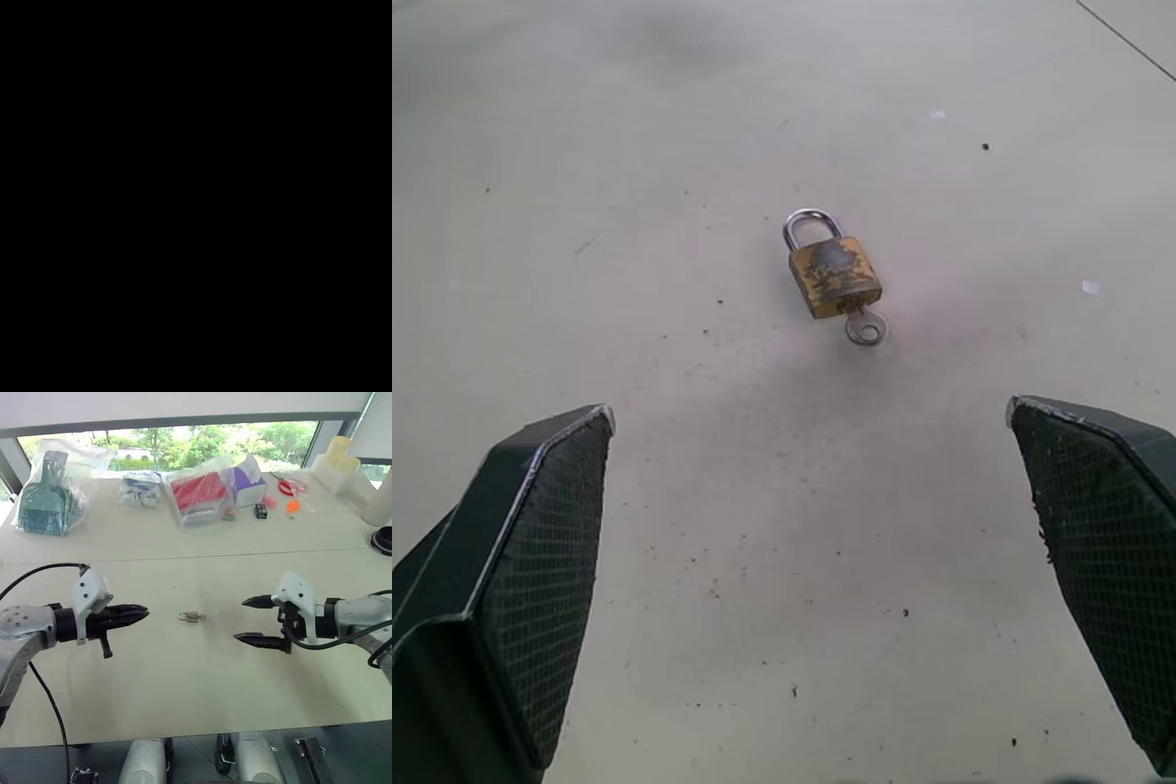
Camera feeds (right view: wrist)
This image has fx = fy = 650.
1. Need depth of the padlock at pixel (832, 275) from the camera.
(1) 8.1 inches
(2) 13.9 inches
(1) 8.1 inches
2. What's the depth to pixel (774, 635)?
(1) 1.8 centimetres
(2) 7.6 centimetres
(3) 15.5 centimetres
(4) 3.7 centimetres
(3) 15.5 centimetres
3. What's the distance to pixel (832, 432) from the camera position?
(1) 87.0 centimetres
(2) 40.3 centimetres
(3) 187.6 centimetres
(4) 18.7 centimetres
(4) 18.7 centimetres
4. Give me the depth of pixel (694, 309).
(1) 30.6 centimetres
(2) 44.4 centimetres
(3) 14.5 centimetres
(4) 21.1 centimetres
(4) 21.1 centimetres
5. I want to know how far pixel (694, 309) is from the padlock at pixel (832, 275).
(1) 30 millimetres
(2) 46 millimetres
(2) 46 millimetres
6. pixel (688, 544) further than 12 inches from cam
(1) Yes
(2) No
(2) No
